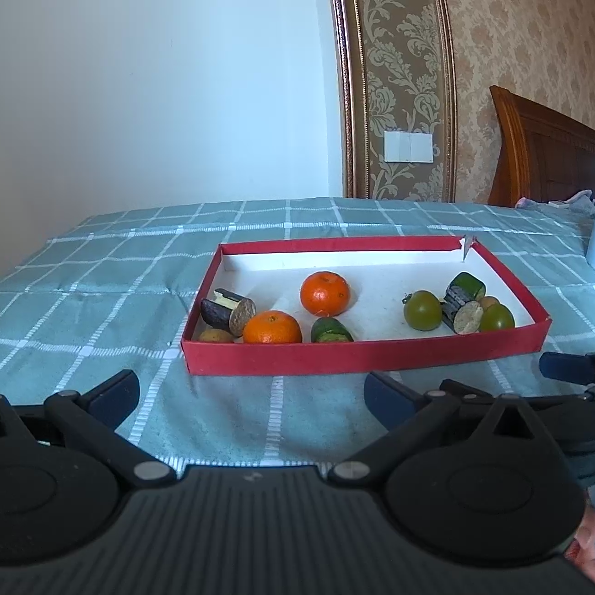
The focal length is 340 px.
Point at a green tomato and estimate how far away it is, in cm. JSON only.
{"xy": [422, 308], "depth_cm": 26.0}
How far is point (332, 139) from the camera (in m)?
0.84
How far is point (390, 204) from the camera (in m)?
0.62
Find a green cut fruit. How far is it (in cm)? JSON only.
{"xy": [496, 319], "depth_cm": 22.8}
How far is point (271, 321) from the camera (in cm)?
24.4
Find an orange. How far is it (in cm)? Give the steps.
Location: (326, 292)
Edge pixels: (300, 294), (350, 294)
Span in the image = 350 - 300 = 50 px
Actual span ~ 4.4 cm
Depth = focal length * actual span / span in the image = 340 * 4.4 / 50 = 29.9 cm
